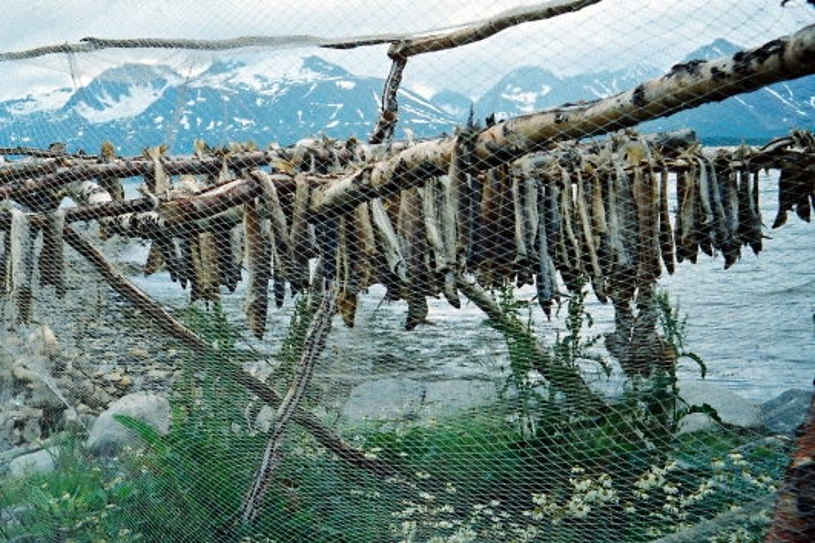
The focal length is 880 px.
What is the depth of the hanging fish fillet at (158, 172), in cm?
410.0
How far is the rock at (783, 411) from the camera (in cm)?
403.1
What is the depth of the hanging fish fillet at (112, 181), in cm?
425.0
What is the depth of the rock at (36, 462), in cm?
487.5
